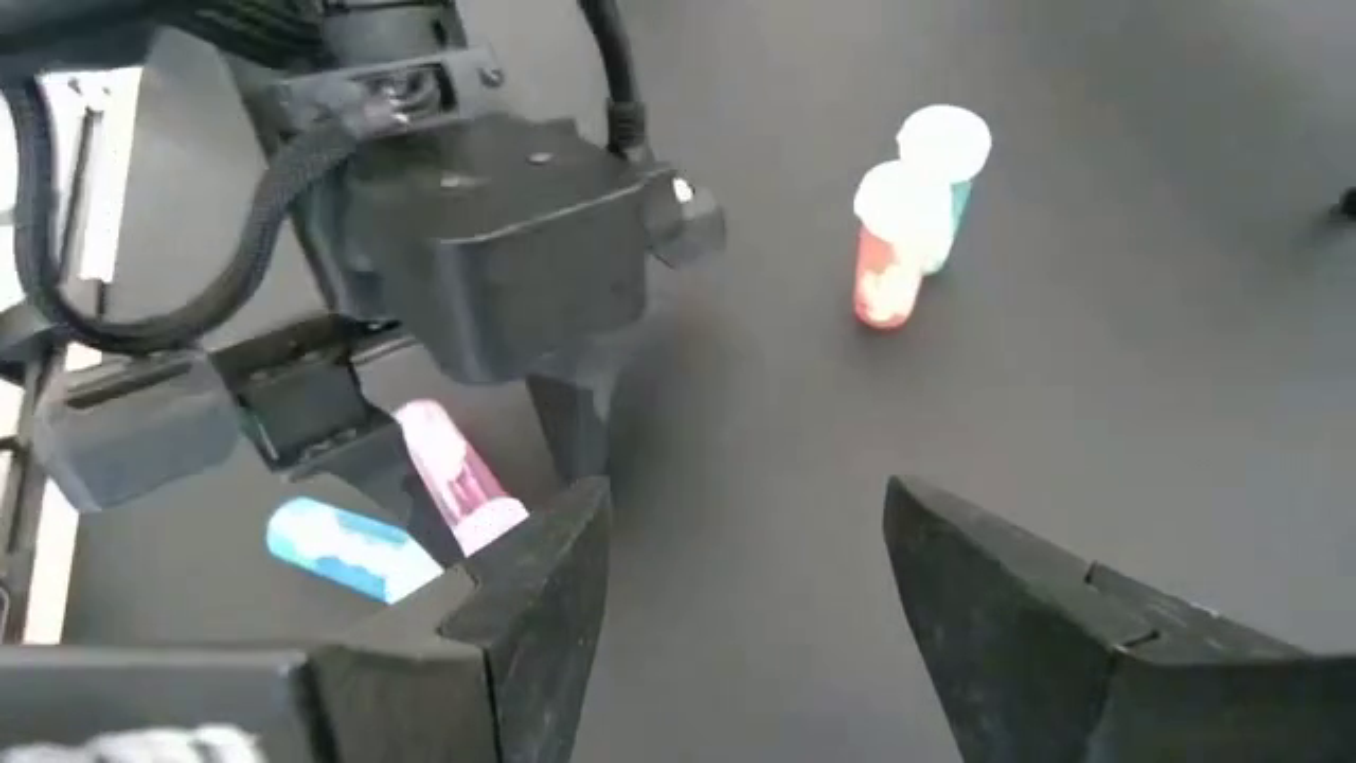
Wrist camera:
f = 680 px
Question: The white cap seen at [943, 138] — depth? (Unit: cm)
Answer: 21.5 centimetres

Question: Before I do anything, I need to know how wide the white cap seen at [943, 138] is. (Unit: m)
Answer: 0.027 metres

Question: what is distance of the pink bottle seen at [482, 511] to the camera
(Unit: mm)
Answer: 223 millimetres

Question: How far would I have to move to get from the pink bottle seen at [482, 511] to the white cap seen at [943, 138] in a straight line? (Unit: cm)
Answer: 19.1 centimetres

